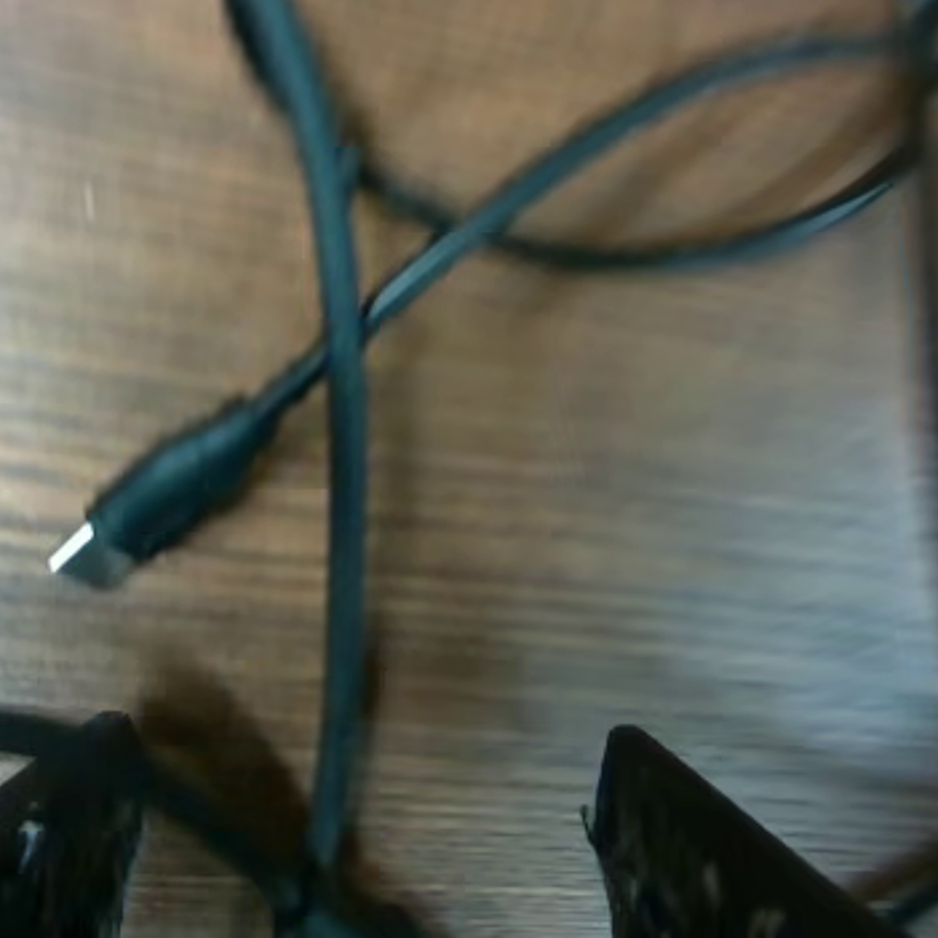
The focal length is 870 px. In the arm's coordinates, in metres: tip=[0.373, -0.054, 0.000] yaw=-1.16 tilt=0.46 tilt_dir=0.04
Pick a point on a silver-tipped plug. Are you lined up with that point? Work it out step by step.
Silver-tipped plug: pixel (153, 501)
Spot straight below the gripper: (358, 733)
Gap right in the picture ≈ -0.023 m
Gap up in the picture ≈ 0.029 m
Picture right, in the arm's axes = (cos(yaw), sin(yaw)) = (cos(-1.16), sin(-1.16)) = (0.399, -0.917)
Picture up, in the arm's axes = (-sin(yaw), cos(yaw)) = (0.917, 0.399)
Move = gap right × picture right + gap up × picture up = -0.023 × (0.399, -0.917) + 0.029 × (0.917, 0.399) = (0.017, 0.033) m
Target = tip + move = (0.373, -0.054) + (0.017, 0.033) = (0.390, -0.021) m
Length of the move = √(0.017² + 0.033²) = 0.037 m
Lined up (within 0.02 m)? 0.037 ≥ 0.02, so no
